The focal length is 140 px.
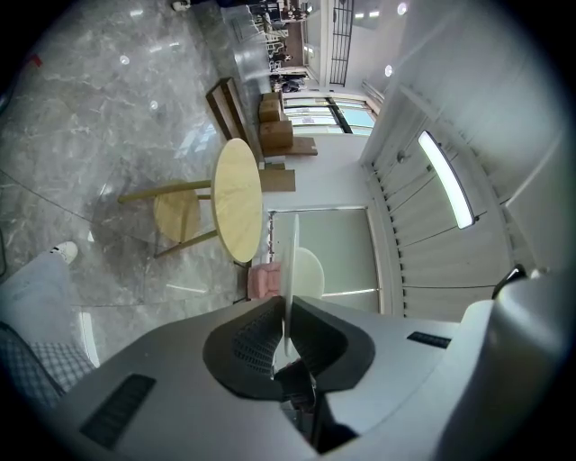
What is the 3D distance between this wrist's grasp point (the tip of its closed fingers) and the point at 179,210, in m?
0.843

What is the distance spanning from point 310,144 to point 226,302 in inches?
137.39

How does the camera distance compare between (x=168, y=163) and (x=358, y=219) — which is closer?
(x=168, y=163)

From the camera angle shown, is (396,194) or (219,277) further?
(396,194)

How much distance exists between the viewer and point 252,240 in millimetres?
716

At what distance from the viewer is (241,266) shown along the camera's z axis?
2128mm

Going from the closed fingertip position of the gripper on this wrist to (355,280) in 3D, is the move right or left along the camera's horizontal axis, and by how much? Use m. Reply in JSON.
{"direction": "right", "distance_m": 1.302}

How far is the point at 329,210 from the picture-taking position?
2.721m

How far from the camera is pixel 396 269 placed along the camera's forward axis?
2.006m

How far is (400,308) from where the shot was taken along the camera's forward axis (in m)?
1.808

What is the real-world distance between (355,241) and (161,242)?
2846mm

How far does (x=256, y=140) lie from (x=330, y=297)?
10.790 ft

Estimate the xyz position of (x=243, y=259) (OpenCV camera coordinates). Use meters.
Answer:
(-0.186, 0.127, 0.581)

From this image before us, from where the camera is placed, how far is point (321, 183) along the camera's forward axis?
2.749m

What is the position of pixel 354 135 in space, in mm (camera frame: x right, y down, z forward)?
(1938, -2704, 3148)

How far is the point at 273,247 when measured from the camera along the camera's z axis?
2551 millimetres

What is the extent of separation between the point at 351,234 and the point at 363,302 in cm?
131.5

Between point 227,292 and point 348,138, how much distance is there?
4.448 metres

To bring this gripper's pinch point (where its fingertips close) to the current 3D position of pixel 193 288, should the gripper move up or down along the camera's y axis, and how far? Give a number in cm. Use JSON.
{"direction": "down", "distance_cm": 46.1}

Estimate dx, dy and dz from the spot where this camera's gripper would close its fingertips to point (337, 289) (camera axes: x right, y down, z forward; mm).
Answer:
(944, 1012, 2167)

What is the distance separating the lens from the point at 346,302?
2.190 meters

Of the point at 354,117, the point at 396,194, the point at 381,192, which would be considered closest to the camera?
the point at 396,194

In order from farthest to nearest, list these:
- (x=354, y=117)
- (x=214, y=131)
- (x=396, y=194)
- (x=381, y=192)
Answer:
(x=354, y=117)
(x=381, y=192)
(x=396, y=194)
(x=214, y=131)

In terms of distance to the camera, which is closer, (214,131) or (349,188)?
(214,131)

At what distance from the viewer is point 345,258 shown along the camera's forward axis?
2420mm

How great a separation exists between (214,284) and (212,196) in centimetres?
136.1

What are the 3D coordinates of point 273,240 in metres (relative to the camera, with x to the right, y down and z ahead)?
(-0.237, 0.189, 2.587)
